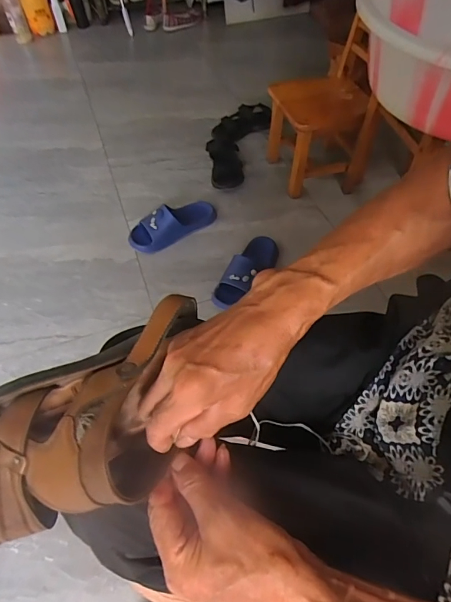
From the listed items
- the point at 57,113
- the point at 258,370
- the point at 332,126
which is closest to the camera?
the point at 258,370

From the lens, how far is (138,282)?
1.129 metres

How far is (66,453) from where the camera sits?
0.958ft

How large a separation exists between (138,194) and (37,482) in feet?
3.885

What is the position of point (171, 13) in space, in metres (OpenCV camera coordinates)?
(-0.307, -1.633, 2.266)

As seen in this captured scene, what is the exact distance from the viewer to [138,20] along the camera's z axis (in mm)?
2230

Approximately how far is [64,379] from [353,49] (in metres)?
1.304

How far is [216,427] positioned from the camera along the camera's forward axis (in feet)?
1.051

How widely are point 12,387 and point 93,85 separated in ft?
6.021

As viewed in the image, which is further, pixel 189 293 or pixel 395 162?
pixel 395 162

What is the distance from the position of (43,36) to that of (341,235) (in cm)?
263.5

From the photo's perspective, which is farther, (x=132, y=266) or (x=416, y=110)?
(x=132, y=266)

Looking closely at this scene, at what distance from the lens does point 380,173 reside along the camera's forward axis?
4.477ft

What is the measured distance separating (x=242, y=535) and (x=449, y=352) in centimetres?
27.3

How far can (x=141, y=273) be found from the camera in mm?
1151

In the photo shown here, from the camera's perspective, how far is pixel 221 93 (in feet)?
5.678

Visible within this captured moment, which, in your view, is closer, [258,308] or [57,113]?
[258,308]

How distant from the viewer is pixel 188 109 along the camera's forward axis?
1.714 m

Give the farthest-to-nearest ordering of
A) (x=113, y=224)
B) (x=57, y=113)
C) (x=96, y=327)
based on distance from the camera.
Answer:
1. (x=57, y=113)
2. (x=113, y=224)
3. (x=96, y=327)

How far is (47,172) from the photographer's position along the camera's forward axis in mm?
1377

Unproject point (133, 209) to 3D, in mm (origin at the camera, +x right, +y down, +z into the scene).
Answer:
(-304, -300, 1312)

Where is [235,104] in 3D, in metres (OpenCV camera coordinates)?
(0.044, -0.835, 1.693)

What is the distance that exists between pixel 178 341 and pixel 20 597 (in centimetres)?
72.7
